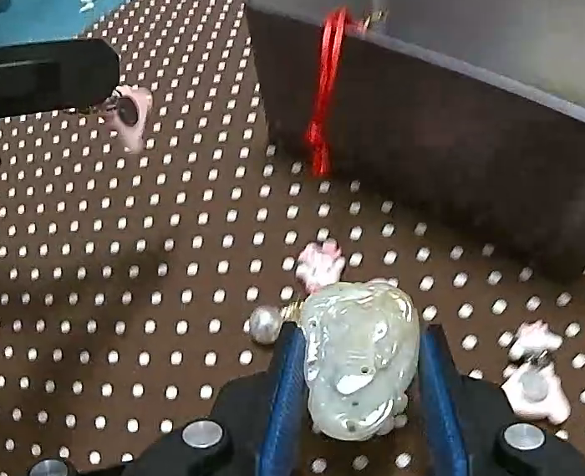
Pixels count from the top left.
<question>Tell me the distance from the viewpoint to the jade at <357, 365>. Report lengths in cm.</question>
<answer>11.8 centimetres</answer>
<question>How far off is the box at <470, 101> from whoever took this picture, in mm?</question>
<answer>137 millimetres</answer>
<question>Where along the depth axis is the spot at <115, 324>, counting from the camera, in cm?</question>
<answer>17.7 centimetres</answer>
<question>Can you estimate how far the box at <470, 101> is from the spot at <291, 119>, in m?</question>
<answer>0.083 metres</answer>
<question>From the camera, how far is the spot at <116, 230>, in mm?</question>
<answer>204 millimetres</answer>
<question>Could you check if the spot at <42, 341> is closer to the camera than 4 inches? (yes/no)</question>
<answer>no</answer>
